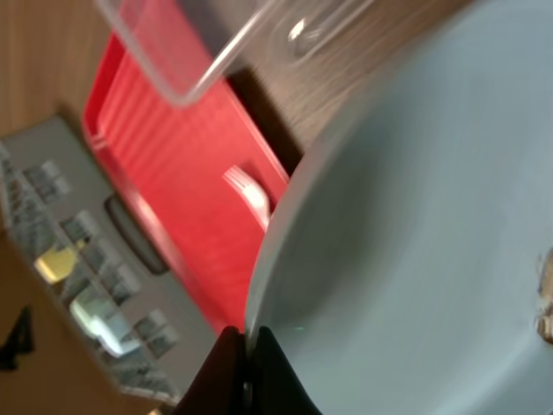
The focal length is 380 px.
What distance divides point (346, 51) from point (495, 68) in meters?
0.14

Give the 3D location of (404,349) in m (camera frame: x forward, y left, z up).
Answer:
(0.143, -0.047, -0.053)

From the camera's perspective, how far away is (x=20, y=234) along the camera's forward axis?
0.84 m

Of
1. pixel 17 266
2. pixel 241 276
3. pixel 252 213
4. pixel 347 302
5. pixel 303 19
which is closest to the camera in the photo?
pixel 347 302

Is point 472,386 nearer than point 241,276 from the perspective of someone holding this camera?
Yes

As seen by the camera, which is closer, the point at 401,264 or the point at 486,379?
the point at 401,264

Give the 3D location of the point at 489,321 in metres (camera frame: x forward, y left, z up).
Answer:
(0.160, -0.087, -0.047)

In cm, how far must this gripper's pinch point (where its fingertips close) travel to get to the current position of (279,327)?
1.5

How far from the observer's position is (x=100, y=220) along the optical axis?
21.85 inches

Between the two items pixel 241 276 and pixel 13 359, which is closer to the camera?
pixel 241 276

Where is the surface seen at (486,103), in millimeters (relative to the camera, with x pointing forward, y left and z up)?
(112, -61, 30)

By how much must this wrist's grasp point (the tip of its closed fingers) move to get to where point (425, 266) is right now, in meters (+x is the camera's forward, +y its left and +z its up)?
(0.041, -0.060, 0.014)

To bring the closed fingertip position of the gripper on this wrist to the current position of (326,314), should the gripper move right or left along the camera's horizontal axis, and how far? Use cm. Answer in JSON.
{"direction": "right", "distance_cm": 2.3}

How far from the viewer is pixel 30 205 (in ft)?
2.41

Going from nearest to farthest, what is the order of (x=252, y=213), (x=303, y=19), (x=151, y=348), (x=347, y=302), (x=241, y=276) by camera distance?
(x=347, y=302) < (x=303, y=19) < (x=252, y=213) < (x=241, y=276) < (x=151, y=348)

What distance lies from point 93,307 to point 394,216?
2.498 ft

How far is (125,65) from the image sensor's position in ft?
1.27

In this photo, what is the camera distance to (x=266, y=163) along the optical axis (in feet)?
1.08

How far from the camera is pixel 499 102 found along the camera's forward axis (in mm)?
114

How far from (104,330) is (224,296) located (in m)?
0.35

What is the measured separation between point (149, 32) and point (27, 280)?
0.96 m

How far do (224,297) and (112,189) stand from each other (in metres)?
0.25

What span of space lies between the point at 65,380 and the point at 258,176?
0.96 m

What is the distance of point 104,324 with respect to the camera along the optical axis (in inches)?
27.45

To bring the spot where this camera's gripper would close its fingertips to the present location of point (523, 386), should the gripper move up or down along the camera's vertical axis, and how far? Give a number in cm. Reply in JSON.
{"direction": "down", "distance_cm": 4.1}

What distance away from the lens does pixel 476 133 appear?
4.65 inches

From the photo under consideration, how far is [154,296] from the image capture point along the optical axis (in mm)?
570
